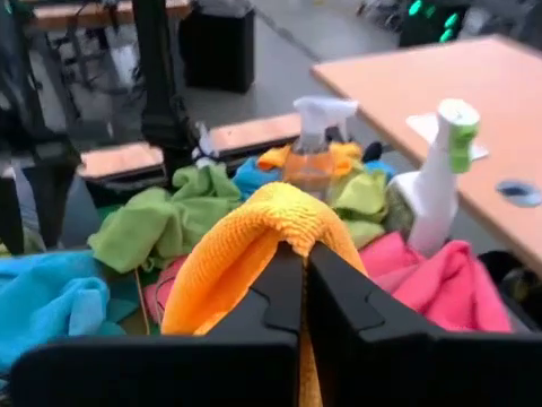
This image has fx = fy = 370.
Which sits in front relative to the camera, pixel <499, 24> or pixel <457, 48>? The nearer one is pixel <457, 48>.
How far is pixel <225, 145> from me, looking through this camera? Estimated at 808 mm.
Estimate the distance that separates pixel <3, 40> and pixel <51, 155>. Best guess: 85 mm.
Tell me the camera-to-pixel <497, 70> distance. Estimated at 1116 mm.
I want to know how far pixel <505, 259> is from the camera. Its depth is about 657 mm.
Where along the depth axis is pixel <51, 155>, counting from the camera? 279 mm, roughly.
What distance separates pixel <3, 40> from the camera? Estimated at 253 mm.
